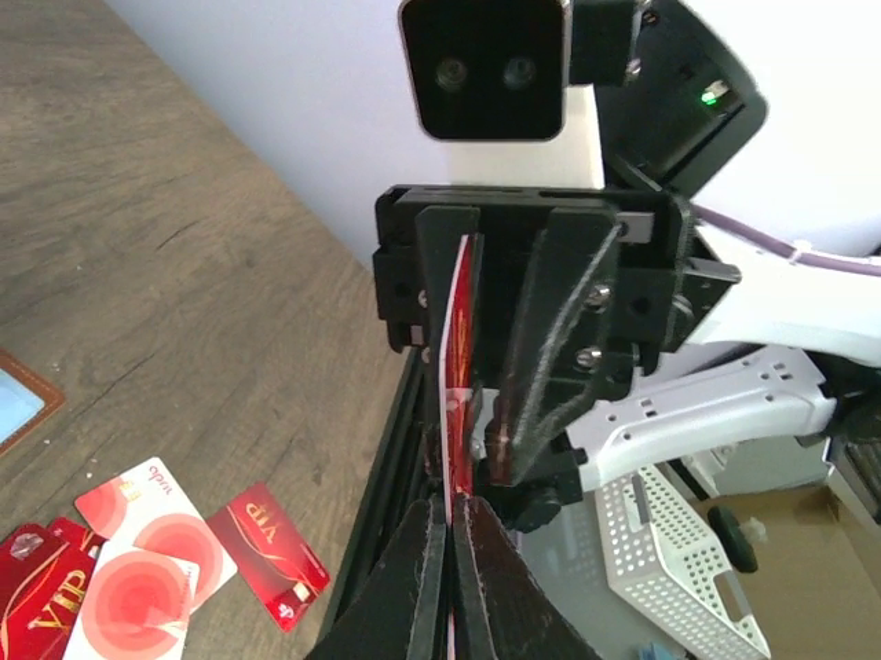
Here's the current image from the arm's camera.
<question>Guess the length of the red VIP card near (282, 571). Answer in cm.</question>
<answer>8.4 centimeters.</answer>
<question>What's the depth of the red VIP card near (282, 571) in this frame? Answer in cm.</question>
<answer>34.9 centimeters.</answer>
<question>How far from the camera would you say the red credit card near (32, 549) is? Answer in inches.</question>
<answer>9.9 inches.</answer>
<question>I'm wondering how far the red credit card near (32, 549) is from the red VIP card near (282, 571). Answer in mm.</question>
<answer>142 millimeters.</answer>
